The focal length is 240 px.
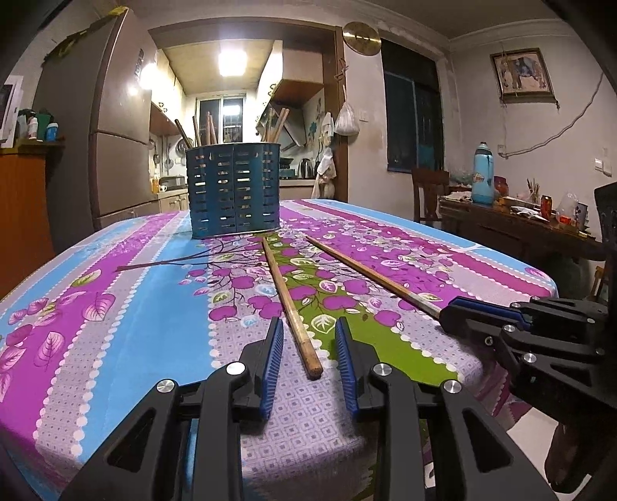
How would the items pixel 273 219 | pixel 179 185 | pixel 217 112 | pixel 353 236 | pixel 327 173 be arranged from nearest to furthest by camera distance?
1. pixel 353 236
2. pixel 273 219
3. pixel 327 173
4. pixel 179 185
5. pixel 217 112

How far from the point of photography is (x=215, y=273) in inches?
8.37

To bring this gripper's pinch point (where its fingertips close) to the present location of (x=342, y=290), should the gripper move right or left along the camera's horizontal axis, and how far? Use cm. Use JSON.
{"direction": "right", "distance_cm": 2.7}

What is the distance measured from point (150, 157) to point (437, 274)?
324.9 cm

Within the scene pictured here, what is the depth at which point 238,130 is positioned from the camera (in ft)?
10.52

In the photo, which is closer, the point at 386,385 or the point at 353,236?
the point at 386,385

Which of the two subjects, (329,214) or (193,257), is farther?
(329,214)

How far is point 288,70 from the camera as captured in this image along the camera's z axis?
56.21 inches

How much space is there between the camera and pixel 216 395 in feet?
0.20

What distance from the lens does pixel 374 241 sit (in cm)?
31.3

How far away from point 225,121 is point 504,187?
370.1cm

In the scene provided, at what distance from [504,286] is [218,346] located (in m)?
0.25

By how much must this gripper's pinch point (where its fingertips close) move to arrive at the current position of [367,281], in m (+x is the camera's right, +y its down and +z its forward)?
(0.051, -0.019, 0.068)

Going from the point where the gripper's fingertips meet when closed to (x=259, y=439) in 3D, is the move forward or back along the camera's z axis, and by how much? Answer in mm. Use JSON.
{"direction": "back", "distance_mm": 62}

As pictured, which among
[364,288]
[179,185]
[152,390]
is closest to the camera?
[152,390]

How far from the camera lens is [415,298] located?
0.529 feet

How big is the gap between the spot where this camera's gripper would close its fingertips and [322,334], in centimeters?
1.1

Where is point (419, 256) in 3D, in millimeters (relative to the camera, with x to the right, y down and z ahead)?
(131, -7, 256)

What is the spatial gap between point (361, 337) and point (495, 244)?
1032mm

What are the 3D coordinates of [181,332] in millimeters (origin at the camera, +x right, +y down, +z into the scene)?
(-78, 43, 127)

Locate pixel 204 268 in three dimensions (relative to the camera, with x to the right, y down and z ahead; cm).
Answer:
(-10.4, 0.6, 22.4)

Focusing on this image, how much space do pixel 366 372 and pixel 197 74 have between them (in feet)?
11.10

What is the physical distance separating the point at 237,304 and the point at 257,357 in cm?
7.9

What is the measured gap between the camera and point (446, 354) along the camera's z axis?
10.6 centimetres

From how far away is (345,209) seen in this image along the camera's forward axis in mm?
601

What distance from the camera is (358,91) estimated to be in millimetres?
1383

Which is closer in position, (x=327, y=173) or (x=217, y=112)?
(x=327, y=173)
